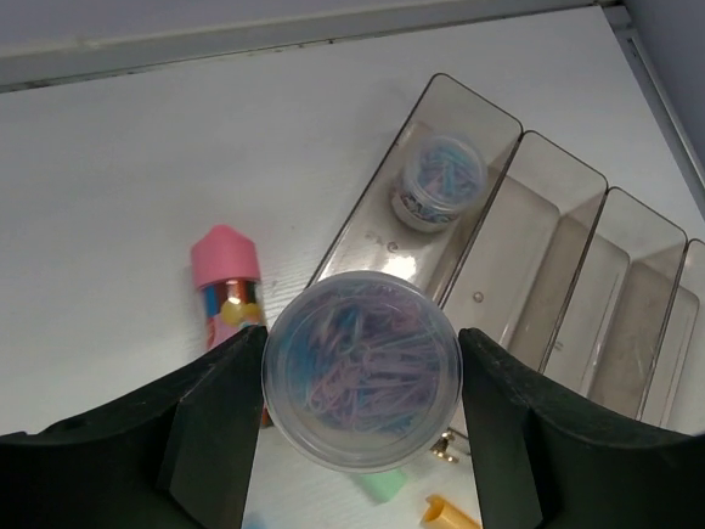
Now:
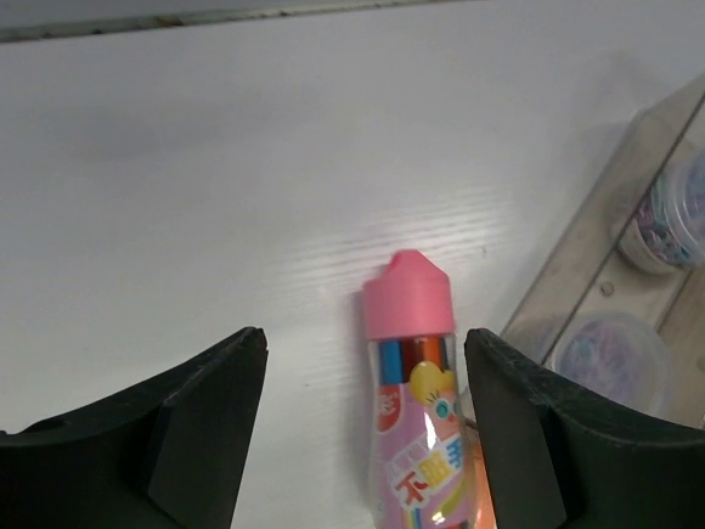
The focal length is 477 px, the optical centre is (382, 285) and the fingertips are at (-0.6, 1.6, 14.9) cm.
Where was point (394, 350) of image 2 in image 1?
[212, 293]
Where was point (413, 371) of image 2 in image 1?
[224, 304]
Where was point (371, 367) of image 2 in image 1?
[200, 308]
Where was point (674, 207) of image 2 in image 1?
[409, 178]
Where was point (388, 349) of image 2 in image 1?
[209, 293]
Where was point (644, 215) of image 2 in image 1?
[400, 187]
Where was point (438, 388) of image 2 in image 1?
[243, 315]
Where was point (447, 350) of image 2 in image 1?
[256, 291]
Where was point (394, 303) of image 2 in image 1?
[210, 260]
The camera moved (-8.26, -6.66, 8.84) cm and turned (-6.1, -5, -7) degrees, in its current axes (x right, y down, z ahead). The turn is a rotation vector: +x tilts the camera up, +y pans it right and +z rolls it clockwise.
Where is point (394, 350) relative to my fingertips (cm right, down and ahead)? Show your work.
Same point in image 1: (212, 293)
Lens distortion: small
Without the rotation = (212, 293) rotated by (6.1, 5, 7) degrees = (260, 225)
Parallax in x = 260 - 394 = -134 px
Pixels from centre = 260 - 382 = -122 px
Depth = (focal length × move right - pixels from centre × move ahead) / parallax = (477 × (-8.26) - (-122) × 8.84) / (-134) = (-3940.02 - (-1078.48)) / (-134) = -2861.54 / (-134) = 21.4 cm
Right of the camera = (x - centre x) × depth / focal length = (394 - 382) × 21.4 / 477 = 0.5 cm
Down from the camera = (y - centre y) × depth / focal length = (350 - 285) × 21.4 / 477 = 2.9 cm
From the fingertips = (right, down, depth) - fingertips = (0.5, 2.9, 21.4) - (-0.6, 1.6, 14.9) = (1.1, 1.3, 6.5) cm
Would closing now pinch that exact spot? no
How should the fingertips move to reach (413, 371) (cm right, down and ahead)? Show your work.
Same point in image 1: (224, 304)
Lens distortion: small
Without the rotation = (224, 304) rotated by (6.1, 5, 7) degrees = (270, 237)
Parallax in x = 270 - 413 = -143 px
Pixels from centre = 270 - 382 = -112 px
Depth = (focal length × move right - pixels from centre × move ahead) / parallax = (477 × (-8.26) - (-112) × 8.84) / (-143) = (-3940.02 - (-990.08)) / (-143) = -2949.94 / (-143) = 20.6 cm
Right of the camera = (x - centre x) × depth / focal length = (413 - 382) × 20.6 / 477 = 1.3 cm
Down from the camera = (y - centre y) × depth / focal length = (371 - 285) × 20.6 / 477 = 3.7 cm
From the fingertips = (right, down, depth) - fingertips = (1.3, 3.7, 20.6) - (-0.6, 1.6, 14.9) = (1.9, 2.1, 5.7) cm
Would closing now pinch that exact spot? no
